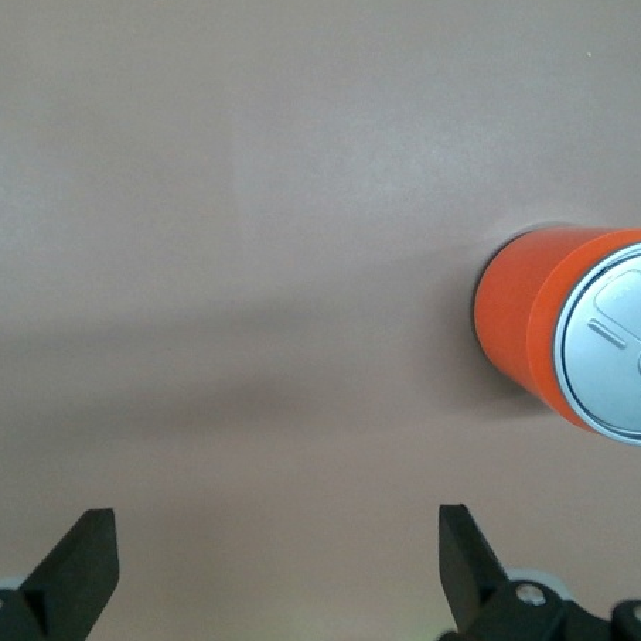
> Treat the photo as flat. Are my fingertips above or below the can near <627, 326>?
below
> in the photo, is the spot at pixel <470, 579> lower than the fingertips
yes
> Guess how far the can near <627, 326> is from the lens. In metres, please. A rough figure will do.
0.42 metres
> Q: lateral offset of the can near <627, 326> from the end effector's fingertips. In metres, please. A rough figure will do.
right: 0.26 metres
